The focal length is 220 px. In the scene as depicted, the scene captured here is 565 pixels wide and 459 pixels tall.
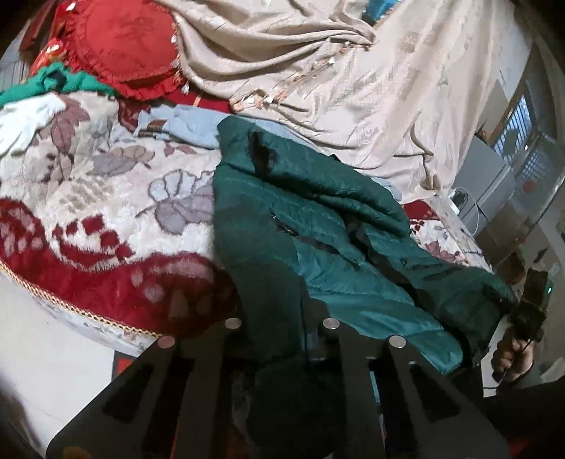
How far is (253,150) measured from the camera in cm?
31.7

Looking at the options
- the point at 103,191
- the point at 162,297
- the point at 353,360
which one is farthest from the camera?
the point at 103,191

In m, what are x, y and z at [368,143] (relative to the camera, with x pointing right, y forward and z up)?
(0.307, 0.674, 0.311)

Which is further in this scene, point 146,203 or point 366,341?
point 146,203

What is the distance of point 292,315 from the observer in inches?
3.74

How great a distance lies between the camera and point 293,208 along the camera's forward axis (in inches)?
12.16

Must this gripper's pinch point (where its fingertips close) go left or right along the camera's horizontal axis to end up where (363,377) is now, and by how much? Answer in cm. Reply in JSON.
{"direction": "right", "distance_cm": 2.6}

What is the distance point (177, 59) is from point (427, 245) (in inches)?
37.83

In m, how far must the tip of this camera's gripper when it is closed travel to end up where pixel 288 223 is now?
0.158

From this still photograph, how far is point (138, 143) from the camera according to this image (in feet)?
1.083

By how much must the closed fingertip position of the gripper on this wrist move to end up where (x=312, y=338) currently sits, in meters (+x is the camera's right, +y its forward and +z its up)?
(0.013, -0.053, -0.007)

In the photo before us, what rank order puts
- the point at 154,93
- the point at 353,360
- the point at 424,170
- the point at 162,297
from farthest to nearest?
the point at 424,170
the point at 154,93
the point at 162,297
the point at 353,360

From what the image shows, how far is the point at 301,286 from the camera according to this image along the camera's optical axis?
0.114 meters

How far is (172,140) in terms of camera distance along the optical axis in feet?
1.236

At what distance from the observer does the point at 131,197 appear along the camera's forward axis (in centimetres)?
23.1

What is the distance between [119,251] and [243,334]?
0.614 feet

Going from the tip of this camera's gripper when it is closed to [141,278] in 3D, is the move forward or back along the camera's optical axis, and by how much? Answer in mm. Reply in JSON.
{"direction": "forward", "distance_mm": 51}

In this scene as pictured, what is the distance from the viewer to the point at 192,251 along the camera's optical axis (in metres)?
0.218

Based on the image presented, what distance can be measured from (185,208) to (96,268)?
0.437ft

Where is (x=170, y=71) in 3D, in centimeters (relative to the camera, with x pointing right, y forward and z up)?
(-28.6, 39.4, 41.5)

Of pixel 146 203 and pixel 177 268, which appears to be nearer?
pixel 177 268

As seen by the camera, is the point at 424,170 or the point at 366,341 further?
the point at 424,170

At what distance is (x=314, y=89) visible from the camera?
57.5cm

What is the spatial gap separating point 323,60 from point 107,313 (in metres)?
0.778

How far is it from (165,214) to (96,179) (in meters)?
0.139

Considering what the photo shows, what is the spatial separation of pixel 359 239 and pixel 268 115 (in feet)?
1.386

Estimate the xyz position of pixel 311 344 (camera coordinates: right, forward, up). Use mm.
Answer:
(12, 75, -43)
